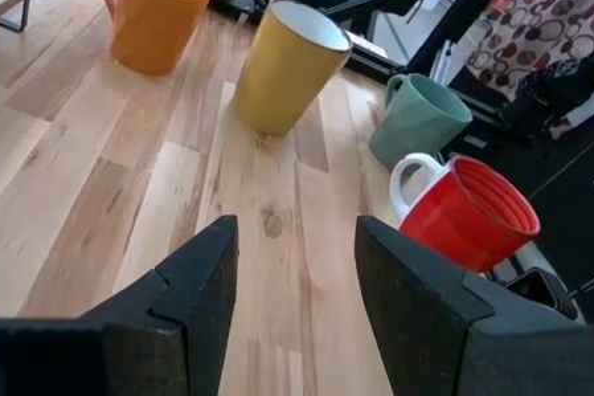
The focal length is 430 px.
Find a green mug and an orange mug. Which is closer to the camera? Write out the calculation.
Green mug: at (426, 113), depth ~ 47.8 cm
Orange mug: at (159, 3), depth ~ 39.5 cm
Depths: 39.5 < 47.8
Answer: orange mug
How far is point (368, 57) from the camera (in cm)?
76.3
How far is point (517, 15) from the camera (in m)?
2.828
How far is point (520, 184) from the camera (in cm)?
268.5
